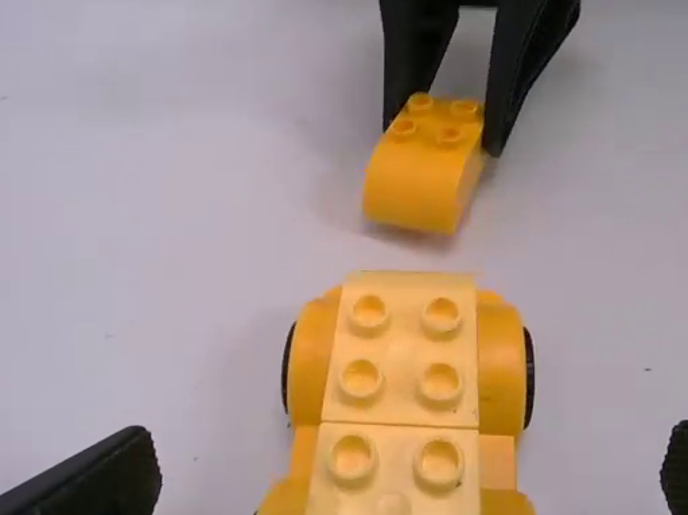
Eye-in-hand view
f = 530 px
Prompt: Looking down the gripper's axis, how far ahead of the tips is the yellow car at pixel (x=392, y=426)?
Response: 0.8 centimeters

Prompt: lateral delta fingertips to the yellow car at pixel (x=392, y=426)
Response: left by 0.4 centimeters

